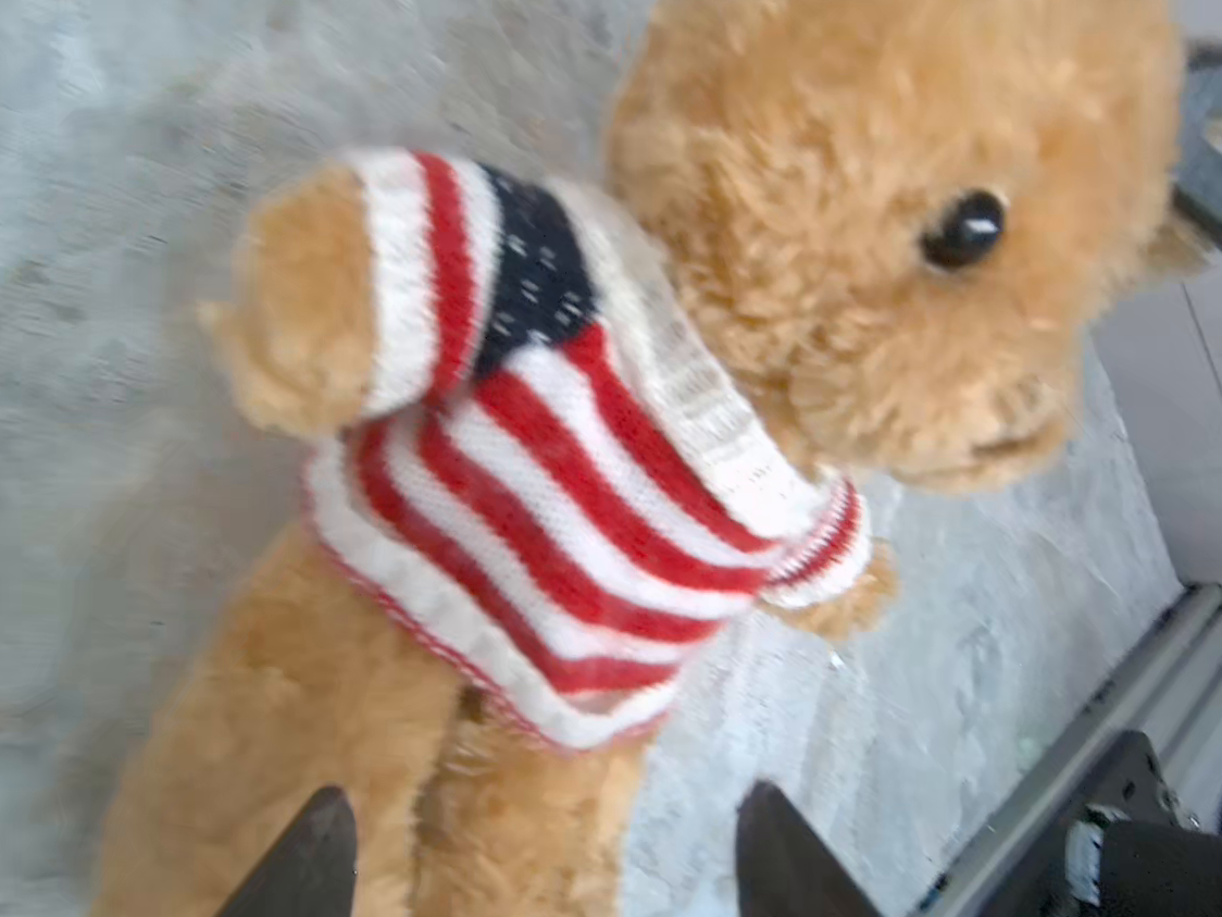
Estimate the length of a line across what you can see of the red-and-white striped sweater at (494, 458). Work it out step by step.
Physical size ≈ 7.8 cm
Opposite edges: (352, 578), (676, 306)
Apparent size = √((676 − 352)² + (578 − 306)²) = 423 px
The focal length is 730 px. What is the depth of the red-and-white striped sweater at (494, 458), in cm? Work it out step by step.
Depth = focal length × physical size ÷ apparent size = 730 × 7.8 ÷ 423 = 13.5 cm
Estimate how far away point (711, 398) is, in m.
0.136
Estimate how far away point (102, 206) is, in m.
0.206
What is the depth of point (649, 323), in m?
0.134
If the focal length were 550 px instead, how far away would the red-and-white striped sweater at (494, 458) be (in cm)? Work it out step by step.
Depth = focal length × physical size ÷ apparent size = 550 × 7.8 ÷ 423 = 10.1 cm
